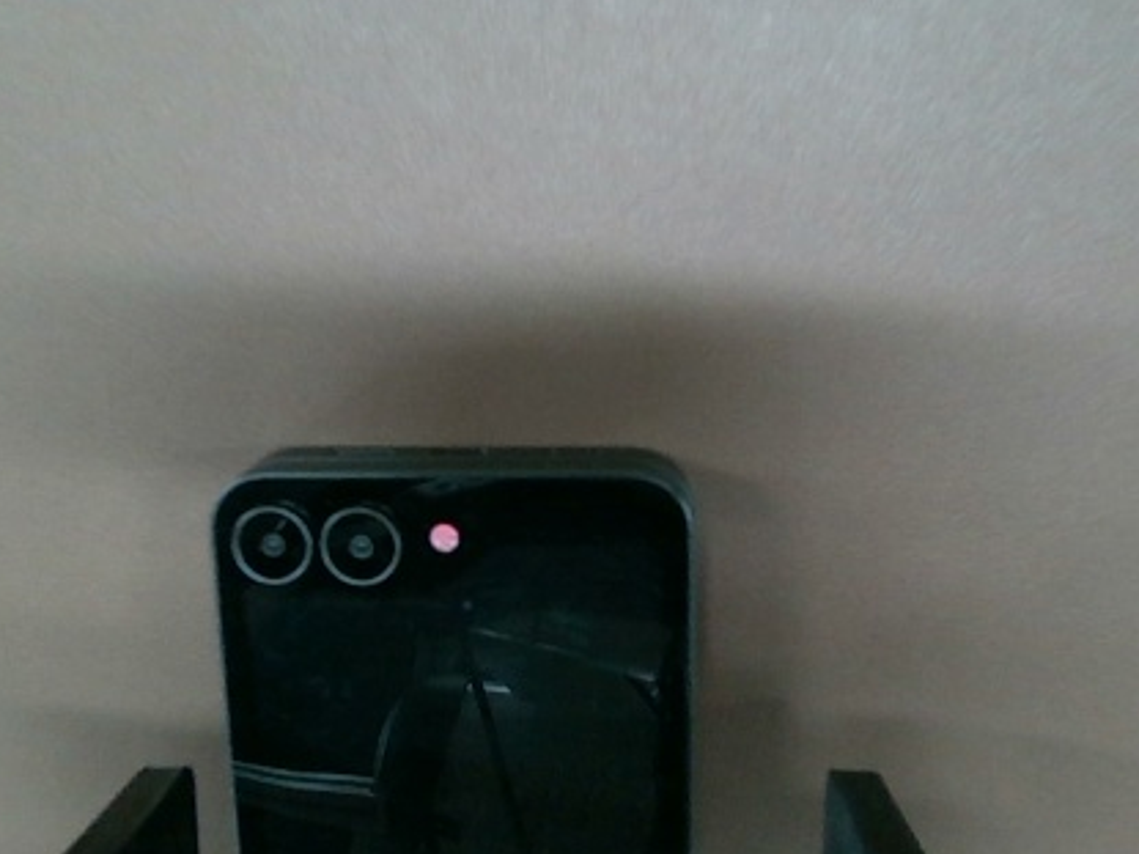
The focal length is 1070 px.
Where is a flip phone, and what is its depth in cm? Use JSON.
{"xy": [459, 709], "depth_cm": 15.0}
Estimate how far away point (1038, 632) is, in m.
0.163
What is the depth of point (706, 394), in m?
0.158
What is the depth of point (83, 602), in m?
0.170
